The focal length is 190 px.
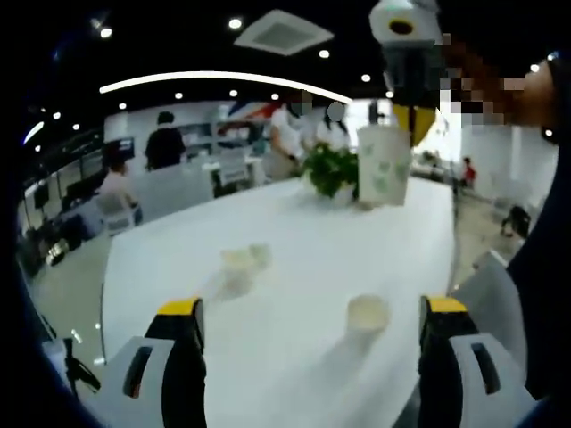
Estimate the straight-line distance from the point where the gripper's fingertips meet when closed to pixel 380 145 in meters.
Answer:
0.15

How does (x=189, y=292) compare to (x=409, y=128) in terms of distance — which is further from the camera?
(x=189, y=292)

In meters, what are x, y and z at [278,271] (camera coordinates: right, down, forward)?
(-0.068, 0.137, 0.485)

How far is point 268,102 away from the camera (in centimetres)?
550.9

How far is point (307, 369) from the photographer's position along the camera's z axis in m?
0.24

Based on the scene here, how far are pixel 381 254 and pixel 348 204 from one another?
1.479ft

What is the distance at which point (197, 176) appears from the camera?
39.44 inches

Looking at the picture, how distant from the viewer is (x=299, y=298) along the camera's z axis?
15.68 inches

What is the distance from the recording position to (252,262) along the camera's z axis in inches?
15.95

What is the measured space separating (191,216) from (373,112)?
2215 millimetres

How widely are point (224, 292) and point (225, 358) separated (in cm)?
18.1

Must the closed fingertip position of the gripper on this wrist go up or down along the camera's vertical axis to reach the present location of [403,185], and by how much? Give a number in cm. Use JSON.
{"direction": "up", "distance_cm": 8.6}

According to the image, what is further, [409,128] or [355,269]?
[355,269]

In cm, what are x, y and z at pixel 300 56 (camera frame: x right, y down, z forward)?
(-10.3, -359.5, 305.3)

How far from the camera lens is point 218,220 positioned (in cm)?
79.3

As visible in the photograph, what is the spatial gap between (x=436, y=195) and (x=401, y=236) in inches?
33.40

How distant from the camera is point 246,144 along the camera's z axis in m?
5.31

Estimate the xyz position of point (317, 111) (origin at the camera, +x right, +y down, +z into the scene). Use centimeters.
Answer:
(41.6, -363.3, 569.5)

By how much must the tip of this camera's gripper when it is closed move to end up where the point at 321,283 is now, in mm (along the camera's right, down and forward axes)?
(43, 106, 318)

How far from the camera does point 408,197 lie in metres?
1.10

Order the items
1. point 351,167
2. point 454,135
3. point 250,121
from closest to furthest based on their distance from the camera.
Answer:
point 351,167
point 454,135
point 250,121

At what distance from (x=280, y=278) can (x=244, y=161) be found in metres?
2.90

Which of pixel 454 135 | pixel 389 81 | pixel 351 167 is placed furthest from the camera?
pixel 454 135

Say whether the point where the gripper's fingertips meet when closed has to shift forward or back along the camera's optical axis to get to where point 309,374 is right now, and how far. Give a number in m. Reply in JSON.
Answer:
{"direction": "forward", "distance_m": 0.108}

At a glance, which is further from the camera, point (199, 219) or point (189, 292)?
point (199, 219)

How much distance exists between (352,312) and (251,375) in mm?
199

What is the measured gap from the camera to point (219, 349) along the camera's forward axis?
262mm
